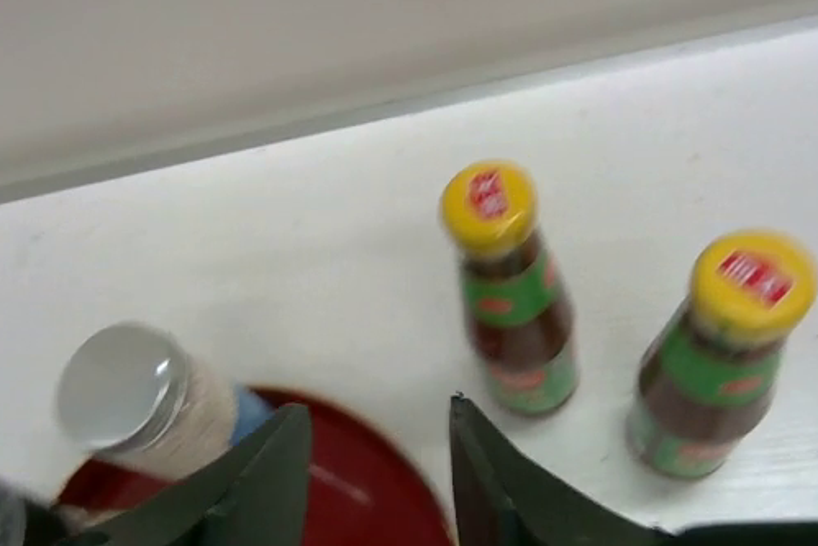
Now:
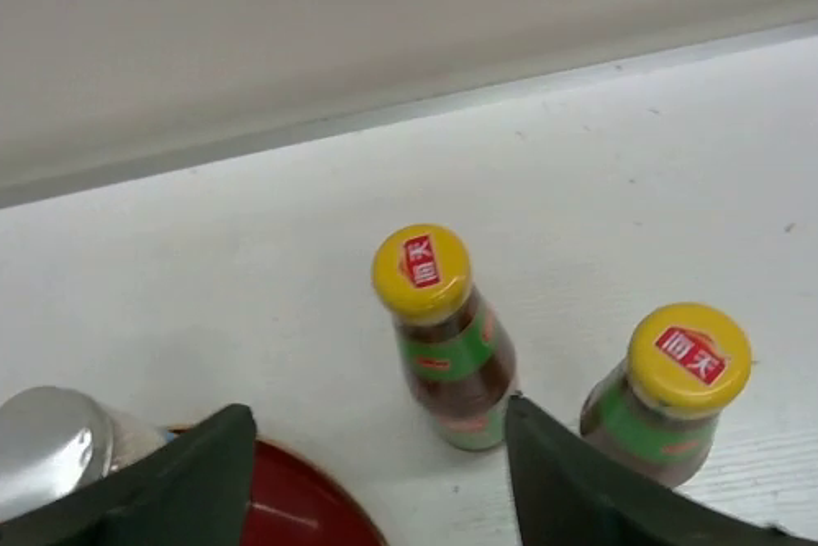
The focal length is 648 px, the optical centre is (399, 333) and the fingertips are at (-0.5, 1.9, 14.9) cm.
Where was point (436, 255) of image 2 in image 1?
[504, 187]
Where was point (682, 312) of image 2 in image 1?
[747, 239]
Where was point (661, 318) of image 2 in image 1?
[724, 245]
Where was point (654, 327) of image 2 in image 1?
[717, 253]
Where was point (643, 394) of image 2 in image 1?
[705, 322]
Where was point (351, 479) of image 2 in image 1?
[408, 444]
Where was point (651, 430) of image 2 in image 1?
[712, 366]
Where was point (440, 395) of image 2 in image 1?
[498, 346]
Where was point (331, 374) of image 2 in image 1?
[392, 340]
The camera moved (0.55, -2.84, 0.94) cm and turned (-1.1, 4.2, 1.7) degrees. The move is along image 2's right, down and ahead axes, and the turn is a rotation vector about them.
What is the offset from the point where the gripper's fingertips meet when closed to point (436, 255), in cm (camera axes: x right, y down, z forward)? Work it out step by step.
Match in image 1: (504, 187)
Lens distortion: small
Without the rotation = (504, 187) rotated by (1.1, -4.2, -1.7) degrees = (452, 173)
Parallax in y = 173 - 255 = -82 px
Pixels from centre = 173 - 333 = -160 px
Depth = (focal length * move down - pixels from centre * move ahead) / parallax = (648 * (-2.84) - (-160) * 0.94) / (-82) = (-1840.32 - (-150.4)) / (-82) = -1689.92 / (-82) = 20.6 cm
Right of the camera = (x - centre x) * depth / focal length = (436 - 399) * 20.6 / 648 = 1.2 cm
Down from the camera = (y - centre y) * depth / focal length = (255 - 333) * 20.6 / 648 = -2.5 cm
From the fingertips = (right, down, depth) - fingertips = (1.2, -2.5, 20.6) - (-0.5, 1.9, 14.9) = (1.7, -4.4, 5.7) cm
If I closed now, would that point be between the fingertips? no
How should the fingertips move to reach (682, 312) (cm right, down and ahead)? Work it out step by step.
Match in image 1: (747, 239)
Lens distortion: small
Without the rotation = (747, 239) rotated by (1.1, -4.2, -1.7) degrees = (686, 221)
Parallax in y = 221 - 312 = -91 px
Pixels from centre = 221 - 333 = -112 px
Depth = (focal length * move down - pixels from centre * move ahead) / parallax = (648 * (-2.84) - (-112) * 0.94) / (-91) = (-1840.32 - (-105.28)) / (-91) = -1735.04 / (-91) = 19.1 cm
Right of the camera = (x - centre x) * depth / focal length = (682 - 399) * 19.1 / 648 = 8.3 cm
Down from the camera = (y - centre y) * depth / focal length = (312 - 333) * 19.1 / 648 = -0.6 cm
From the fingertips = (right, down, depth) - fingertips = (8.3, -0.6, 19.1) - (-0.5, 1.9, 14.9) = (8.8, -2.5, 4.2) cm
If I closed now, would that point be between the fingertips? no
